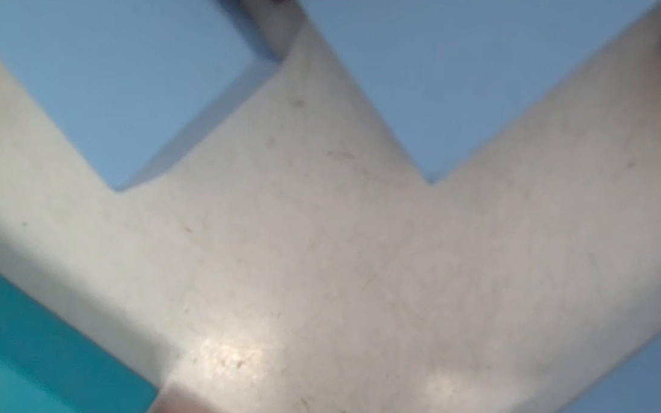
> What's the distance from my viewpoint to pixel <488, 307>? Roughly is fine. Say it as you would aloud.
seventy-four millimetres
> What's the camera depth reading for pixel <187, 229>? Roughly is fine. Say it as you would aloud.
seventy-seven millimetres
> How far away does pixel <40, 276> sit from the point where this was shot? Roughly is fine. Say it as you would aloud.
eighty-two millimetres
